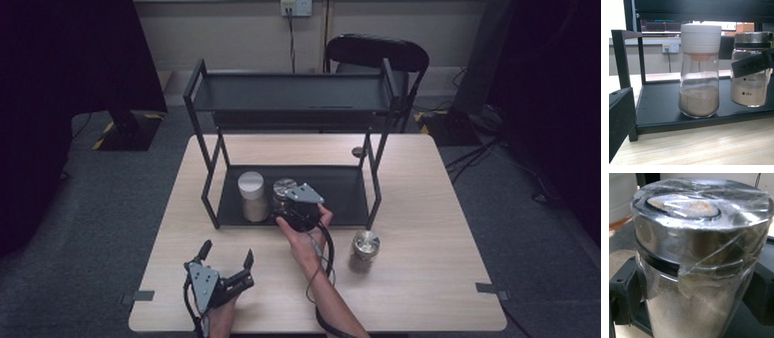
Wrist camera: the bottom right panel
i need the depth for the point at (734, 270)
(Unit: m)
0.069 metres
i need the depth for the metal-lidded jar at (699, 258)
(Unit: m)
0.061 metres
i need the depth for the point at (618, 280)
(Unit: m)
0.075 metres
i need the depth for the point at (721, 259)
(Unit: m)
0.063 metres
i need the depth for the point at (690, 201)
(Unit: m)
0.076 metres
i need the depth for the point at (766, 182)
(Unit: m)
1.301 metres
